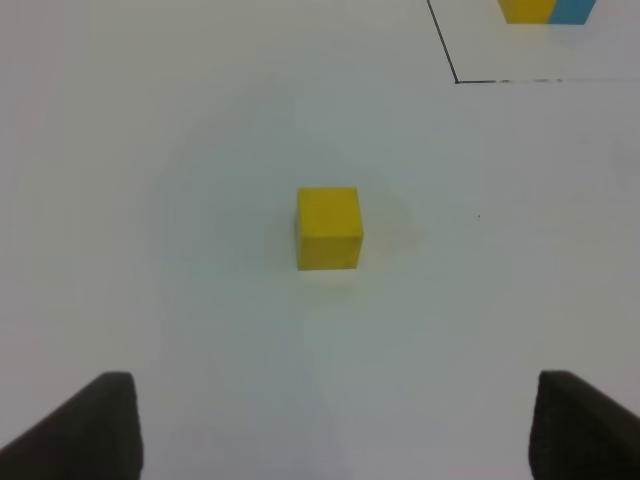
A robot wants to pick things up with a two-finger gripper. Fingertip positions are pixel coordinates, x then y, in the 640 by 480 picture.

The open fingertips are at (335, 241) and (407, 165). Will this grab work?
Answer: No

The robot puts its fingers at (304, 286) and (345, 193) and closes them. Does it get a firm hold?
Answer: Yes

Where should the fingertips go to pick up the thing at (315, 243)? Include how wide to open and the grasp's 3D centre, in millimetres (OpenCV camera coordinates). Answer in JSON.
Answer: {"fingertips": [[281, 237], [373, 237]], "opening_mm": 61, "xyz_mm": [6, 1, 402]}

